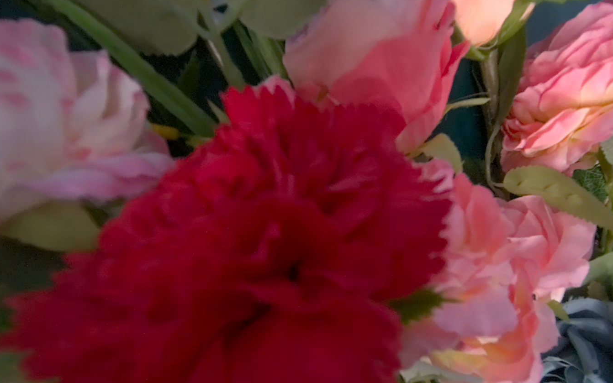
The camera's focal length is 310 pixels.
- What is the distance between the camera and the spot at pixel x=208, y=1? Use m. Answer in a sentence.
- The spot at pixel x=208, y=1 has a depth from the camera of 0.087 metres.
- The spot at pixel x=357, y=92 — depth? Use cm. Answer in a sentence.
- The camera is separated from the spot at pixel x=357, y=92 by 8.6 centimetres.
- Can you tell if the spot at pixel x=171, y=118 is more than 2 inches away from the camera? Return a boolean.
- True
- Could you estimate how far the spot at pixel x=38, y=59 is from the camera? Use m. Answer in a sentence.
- Relative to the camera, the spot at pixel x=38, y=59 sits at a depth of 0.065 metres.
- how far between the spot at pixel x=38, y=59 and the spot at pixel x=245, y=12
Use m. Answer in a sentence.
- From the spot at pixel x=38, y=59 to the spot at pixel x=245, y=12 it is 0.046 metres.
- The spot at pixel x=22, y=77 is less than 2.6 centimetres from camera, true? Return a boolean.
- False
